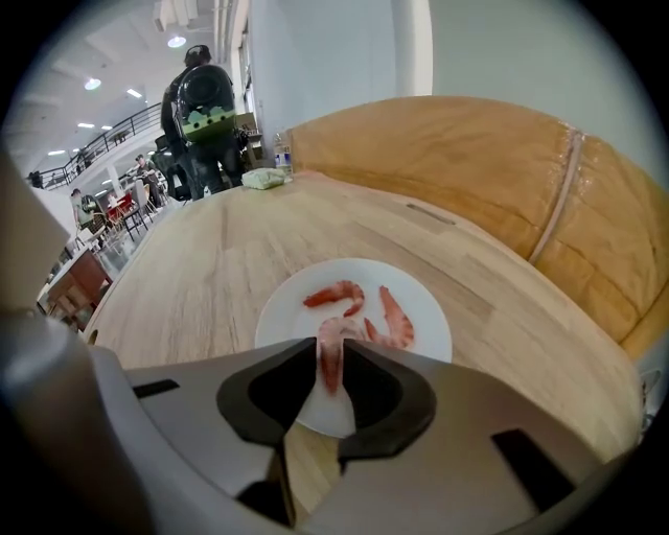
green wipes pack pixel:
[262, 180]
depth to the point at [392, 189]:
43.9 centimetres.
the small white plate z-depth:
12.6 centimetres.
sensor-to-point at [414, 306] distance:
13.3 centimetres.
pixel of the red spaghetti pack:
No red spaghetti pack in this image.
